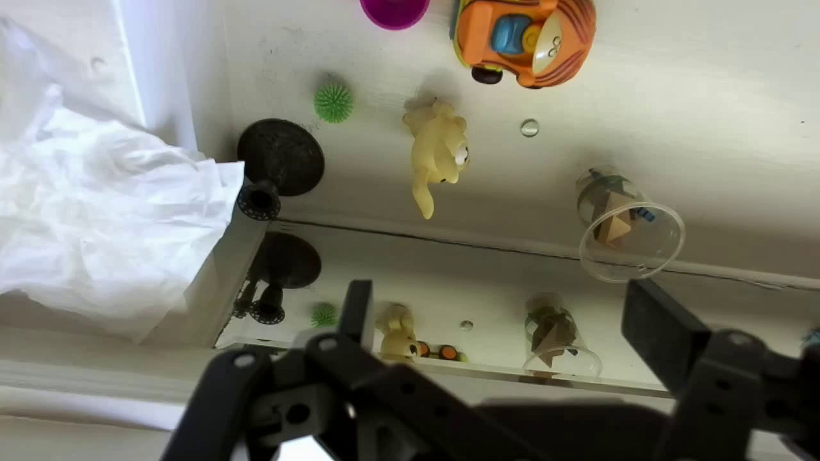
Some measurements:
The width across the green spiky ball near <334, 100> works out to 3.7 centimeters.
The real-world distance between the dark candle holder near <286, 266> and the green spiky ball near <334, 100> is approximately 24.7 centimeters.
